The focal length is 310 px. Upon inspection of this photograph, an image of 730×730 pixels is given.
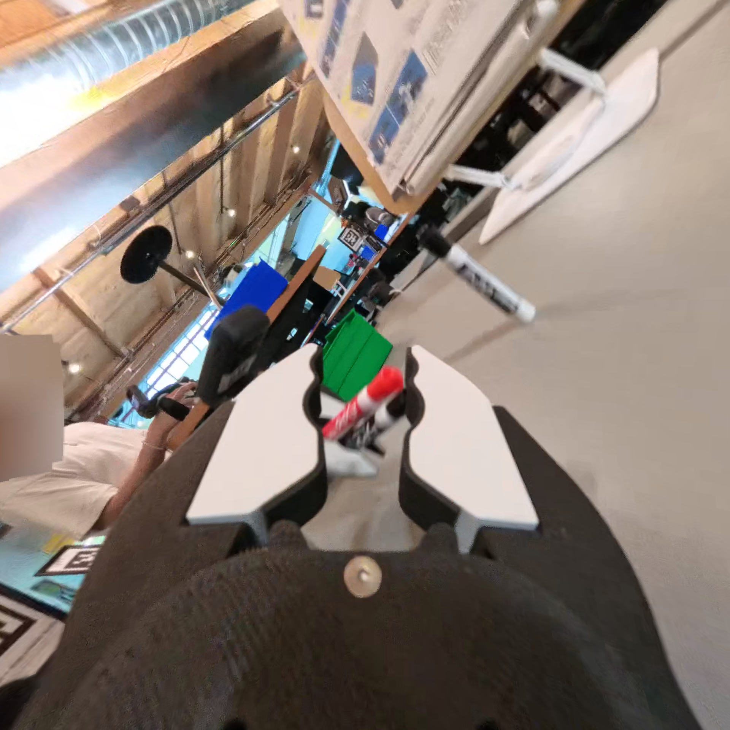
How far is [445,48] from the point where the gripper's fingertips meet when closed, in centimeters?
37.6

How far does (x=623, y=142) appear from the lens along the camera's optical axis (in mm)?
301

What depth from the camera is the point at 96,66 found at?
1.766 m

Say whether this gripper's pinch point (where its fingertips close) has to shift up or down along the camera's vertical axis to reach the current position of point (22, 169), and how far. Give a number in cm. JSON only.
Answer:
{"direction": "up", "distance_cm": 122.8}

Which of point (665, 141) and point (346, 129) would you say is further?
point (346, 129)

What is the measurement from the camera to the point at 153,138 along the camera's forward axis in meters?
2.393

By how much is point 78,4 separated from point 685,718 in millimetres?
3590

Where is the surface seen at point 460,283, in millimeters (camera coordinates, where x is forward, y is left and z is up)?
(465, -145, 123)

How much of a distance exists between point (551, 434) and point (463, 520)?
150 mm

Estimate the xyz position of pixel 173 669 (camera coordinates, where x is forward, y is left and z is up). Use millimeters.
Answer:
(41, 25, -40)

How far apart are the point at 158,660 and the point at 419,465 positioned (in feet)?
0.181

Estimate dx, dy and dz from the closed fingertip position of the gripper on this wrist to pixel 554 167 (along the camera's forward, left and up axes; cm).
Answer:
(24.3, -24.2, 24.5)

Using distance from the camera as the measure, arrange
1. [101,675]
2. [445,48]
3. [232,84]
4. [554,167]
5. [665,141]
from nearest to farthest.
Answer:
1. [101,675]
2. [665,141]
3. [445,48]
4. [554,167]
5. [232,84]

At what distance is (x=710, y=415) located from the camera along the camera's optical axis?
0.413 ft

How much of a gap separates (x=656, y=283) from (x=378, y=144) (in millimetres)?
401

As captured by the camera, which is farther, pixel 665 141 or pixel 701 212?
pixel 665 141

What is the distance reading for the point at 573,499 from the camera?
2.67 inches

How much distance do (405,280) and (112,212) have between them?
4.029m

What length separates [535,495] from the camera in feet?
0.224

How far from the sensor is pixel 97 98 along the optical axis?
2.089m

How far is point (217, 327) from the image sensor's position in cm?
22.2

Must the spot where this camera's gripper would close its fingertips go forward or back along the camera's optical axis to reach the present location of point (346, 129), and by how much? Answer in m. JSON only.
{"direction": "forward", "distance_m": 0.332}

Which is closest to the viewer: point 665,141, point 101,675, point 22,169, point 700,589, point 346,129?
point 101,675

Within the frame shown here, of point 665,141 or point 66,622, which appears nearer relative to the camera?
point 66,622

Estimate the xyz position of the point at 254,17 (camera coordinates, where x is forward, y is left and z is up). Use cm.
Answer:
(288.3, 104.3, 327.3)

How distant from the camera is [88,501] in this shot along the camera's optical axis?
2.649ft

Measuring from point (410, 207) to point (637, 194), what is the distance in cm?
29.4
